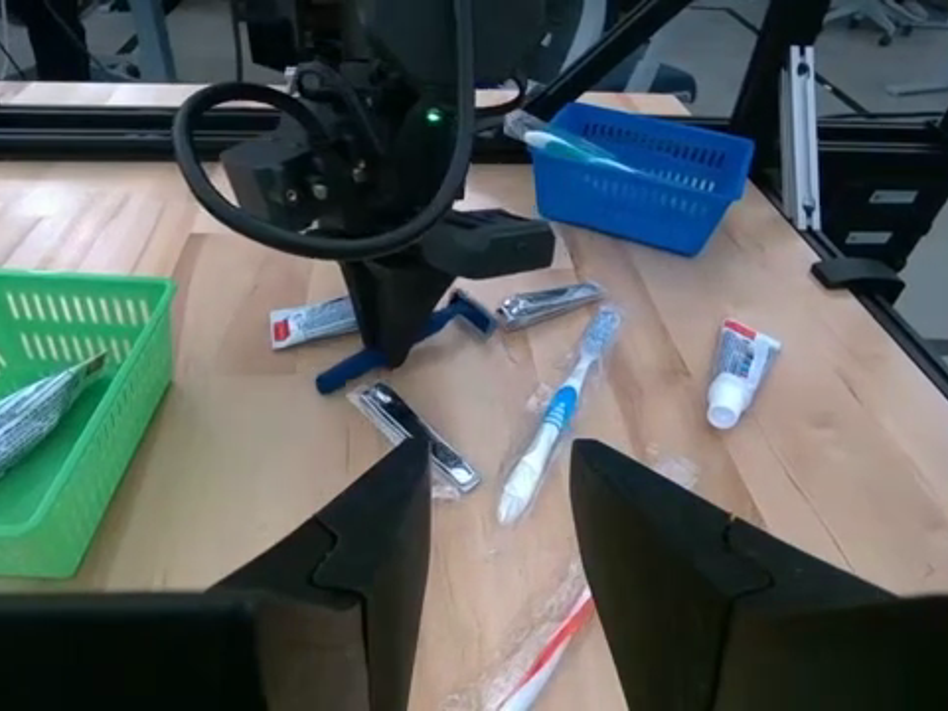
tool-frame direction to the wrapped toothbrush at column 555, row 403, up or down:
down
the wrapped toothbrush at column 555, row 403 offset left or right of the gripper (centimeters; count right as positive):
+4.8
